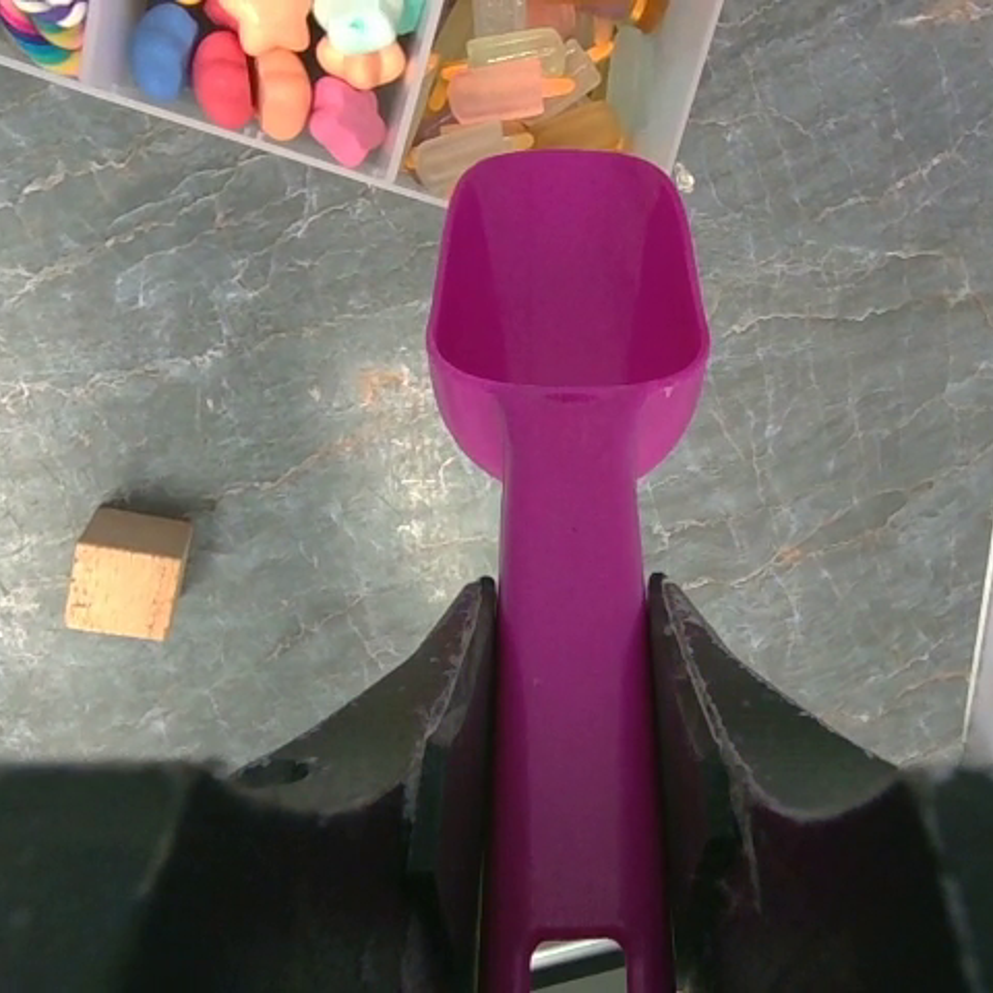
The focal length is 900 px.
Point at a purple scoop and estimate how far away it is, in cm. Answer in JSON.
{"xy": [569, 321], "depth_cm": 16.1}
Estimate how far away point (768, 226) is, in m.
0.321
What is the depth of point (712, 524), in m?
0.358
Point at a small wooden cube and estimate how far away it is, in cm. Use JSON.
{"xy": [125, 584], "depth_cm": 27.3}
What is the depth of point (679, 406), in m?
0.156
